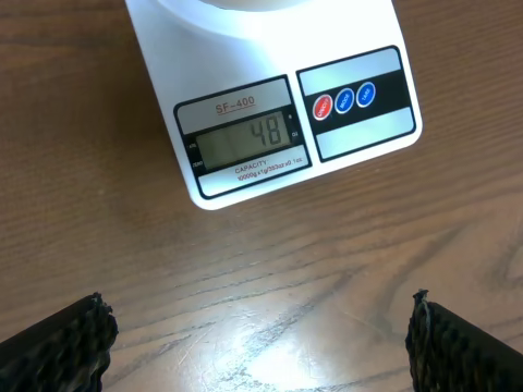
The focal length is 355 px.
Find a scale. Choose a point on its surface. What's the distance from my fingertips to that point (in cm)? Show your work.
Where the fingertips would meet: at (261, 321), depth ≈ 9.5 cm
Scale: at (239, 66), depth ≈ 19.8 cm
Forward = object depth - fingertip depth = 19.8 - 9.5 = 10.3 cm
Right of the fingertips ≈ -1.3 cm
Down from the fingertips ≈ -10.6 cm
Distance = √(forward² + right² + down²) = √(10.3² + (-1.3)² + (-10.6)²) = 14.8 cm
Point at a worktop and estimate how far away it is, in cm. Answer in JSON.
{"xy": [11, 164], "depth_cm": 19.6}
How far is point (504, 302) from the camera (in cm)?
24.8
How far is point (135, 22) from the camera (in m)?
0.185
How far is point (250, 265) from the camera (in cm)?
21.8
